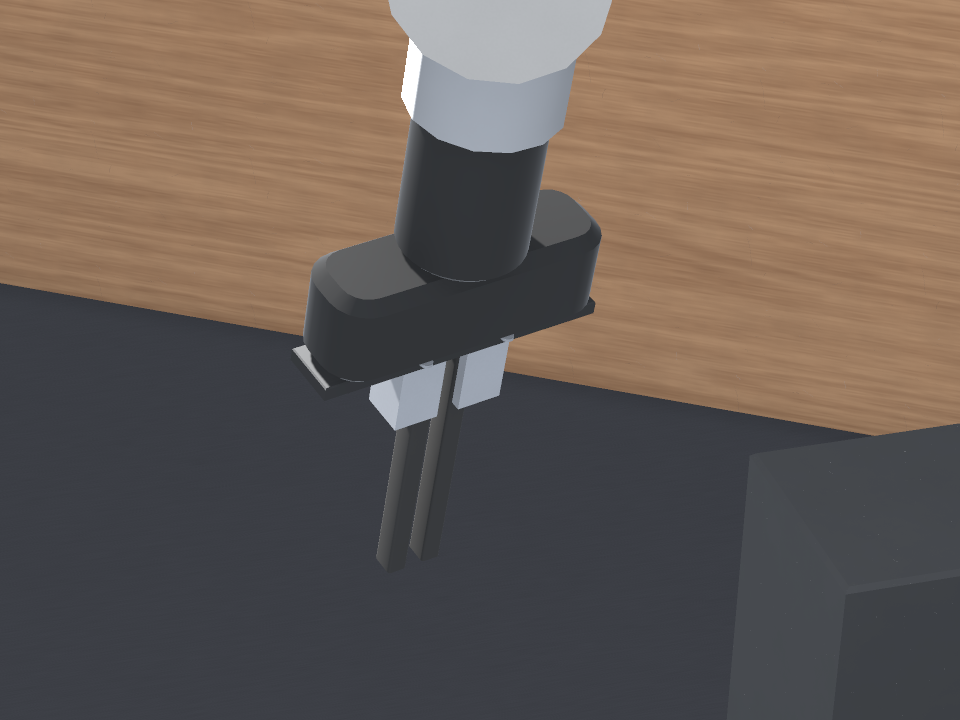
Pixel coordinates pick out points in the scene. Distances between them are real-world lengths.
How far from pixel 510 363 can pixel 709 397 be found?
24.4 centimetres

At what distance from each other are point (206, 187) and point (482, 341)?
108.18 inches

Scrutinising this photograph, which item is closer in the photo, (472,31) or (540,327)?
(472,31)

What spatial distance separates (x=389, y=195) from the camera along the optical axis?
12.403ft

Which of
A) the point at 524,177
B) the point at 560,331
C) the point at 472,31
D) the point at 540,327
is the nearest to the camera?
the point at 472,31

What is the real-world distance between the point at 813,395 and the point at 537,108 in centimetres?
273.6

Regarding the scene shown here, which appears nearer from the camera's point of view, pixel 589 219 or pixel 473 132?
pixel 473 132

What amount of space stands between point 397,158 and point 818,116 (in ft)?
1.66

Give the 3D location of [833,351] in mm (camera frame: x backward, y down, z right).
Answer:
(-3718, -10, 409)

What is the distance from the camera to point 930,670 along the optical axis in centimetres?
247.0

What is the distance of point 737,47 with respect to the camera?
355.9cm

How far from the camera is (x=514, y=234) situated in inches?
42.87

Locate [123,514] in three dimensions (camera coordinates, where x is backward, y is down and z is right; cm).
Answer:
(-357.3, 17.2, -39.6)

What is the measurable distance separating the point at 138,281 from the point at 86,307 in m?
0.07

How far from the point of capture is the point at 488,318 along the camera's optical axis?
1.12 metres

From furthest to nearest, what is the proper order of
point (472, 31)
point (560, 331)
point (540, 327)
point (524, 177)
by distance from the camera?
point (560, 331) → point (540, 327) → point (524, 177) → point (472, 31)

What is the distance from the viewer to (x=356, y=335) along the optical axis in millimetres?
1090

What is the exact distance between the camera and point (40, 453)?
3.67m

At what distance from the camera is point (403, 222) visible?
1.09 metres

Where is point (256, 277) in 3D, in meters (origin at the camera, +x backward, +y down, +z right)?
(-3.891, -0.100, -0.271)

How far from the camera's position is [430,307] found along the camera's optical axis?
109.7 cm

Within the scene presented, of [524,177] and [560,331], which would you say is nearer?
[524,177]

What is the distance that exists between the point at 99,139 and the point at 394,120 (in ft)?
1.25
